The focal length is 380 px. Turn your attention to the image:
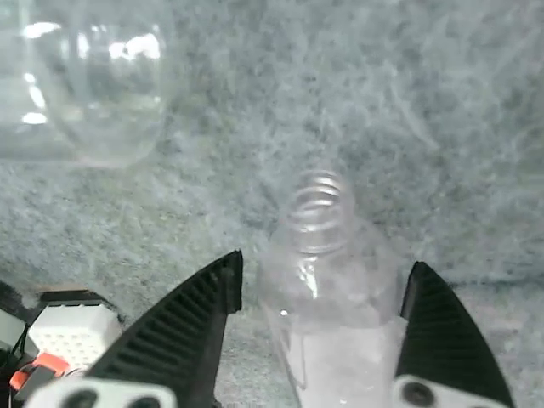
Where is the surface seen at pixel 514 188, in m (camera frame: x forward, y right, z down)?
(0.109, 0.069, -0.004)

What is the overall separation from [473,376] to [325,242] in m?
0.054

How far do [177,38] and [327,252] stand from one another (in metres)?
0.076

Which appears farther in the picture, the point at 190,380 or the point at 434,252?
the point at 434,252

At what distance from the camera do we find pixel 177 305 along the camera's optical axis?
0.105 meters

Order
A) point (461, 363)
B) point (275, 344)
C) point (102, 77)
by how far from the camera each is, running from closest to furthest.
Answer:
point (461, 363) → point (102, 77) → point (275, 344)

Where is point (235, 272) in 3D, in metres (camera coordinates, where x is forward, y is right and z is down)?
(0.124, -0.010, 0.023)

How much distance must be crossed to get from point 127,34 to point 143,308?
0.145 metres

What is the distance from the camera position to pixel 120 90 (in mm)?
117

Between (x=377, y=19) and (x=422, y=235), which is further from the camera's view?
(x=422, y=235)

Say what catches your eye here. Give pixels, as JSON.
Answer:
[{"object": "clear bottle", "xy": [327, 280]}]

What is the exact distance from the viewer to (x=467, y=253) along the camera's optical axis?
0.420ft

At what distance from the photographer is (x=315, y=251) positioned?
12.2 cm

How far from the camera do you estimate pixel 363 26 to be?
0.296ft

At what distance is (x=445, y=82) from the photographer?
0.310 feet

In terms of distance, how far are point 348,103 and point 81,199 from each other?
4.45 inches

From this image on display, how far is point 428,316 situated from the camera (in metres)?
0.099

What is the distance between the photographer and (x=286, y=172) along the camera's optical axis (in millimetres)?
123
